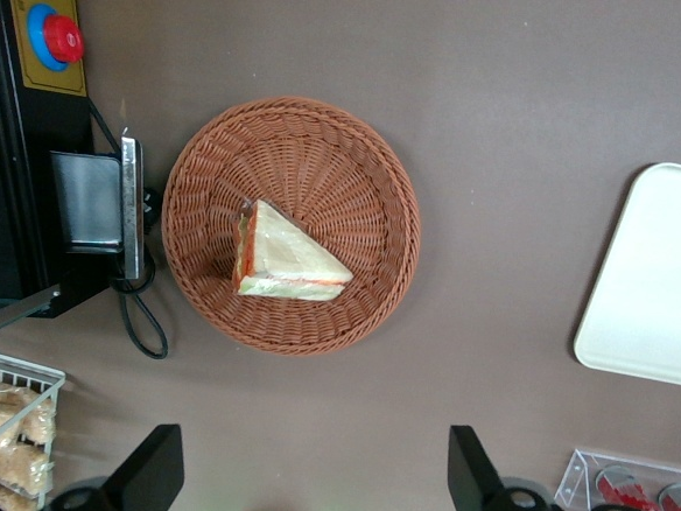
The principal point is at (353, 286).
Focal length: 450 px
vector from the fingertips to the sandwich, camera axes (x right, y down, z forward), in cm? -6.1, -7.6, 30.2
